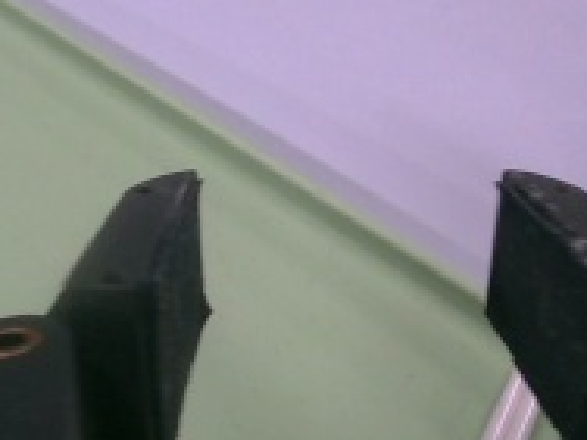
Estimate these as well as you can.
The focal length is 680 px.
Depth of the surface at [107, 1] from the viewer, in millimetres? 263 millimetres
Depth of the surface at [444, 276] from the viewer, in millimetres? 159 millimetres
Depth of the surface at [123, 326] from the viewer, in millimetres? 76 millimetres
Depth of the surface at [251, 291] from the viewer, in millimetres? 184 millimetres
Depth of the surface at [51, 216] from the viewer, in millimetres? 222 millimetres
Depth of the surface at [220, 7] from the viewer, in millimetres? 240 millimetres
